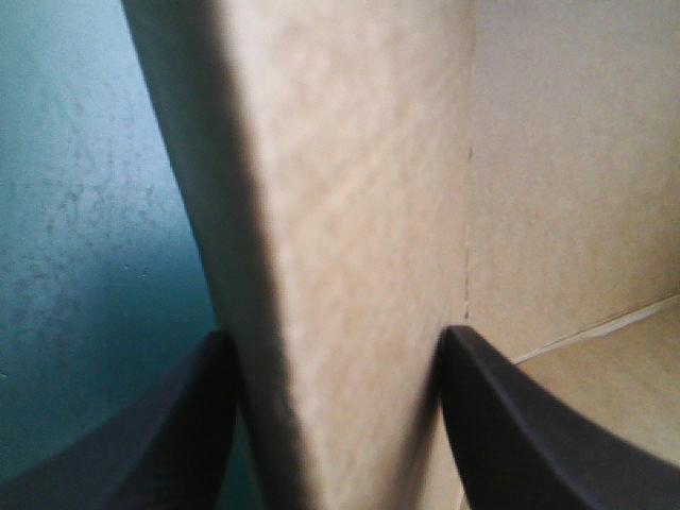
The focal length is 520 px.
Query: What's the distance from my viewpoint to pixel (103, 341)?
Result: Its depth is about 28.5 cm.
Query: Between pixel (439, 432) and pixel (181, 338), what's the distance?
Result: Straight line: 20.6 cm.
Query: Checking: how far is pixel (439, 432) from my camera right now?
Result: That's 13.3 cm.
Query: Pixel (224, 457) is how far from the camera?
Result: Close to 10.7 cm.
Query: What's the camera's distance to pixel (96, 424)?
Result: Roughly 27.6 cm from the viewpoint.
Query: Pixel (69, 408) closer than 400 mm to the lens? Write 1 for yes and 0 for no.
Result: 1
